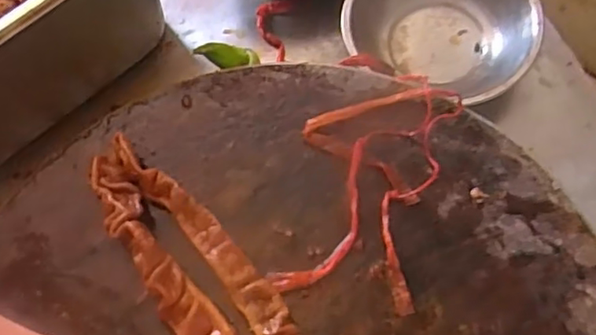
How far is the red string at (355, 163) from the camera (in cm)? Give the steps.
Edges: (362, 54), (304, 287)
Physical span: about 16.9 cm
Apparent span = sqrt((362 - 304)^2 + (287 - 54)^2) = 240 px
Focal length: about 620 px
Distance = focal length * physical span / apparent span = 620 * 16.9 / 240 = 43.7 cm
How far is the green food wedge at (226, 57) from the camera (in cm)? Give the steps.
Edges: (193, 49), (260, 63)
Physical span: about 6.0 cm
Apparent span = sqrt((260 - 193)^2 + (63 - 49)^2) = 68 px
Distance = focal length * physical span / apparent span = 620 * 6.0 / 68 = 54.7 cm
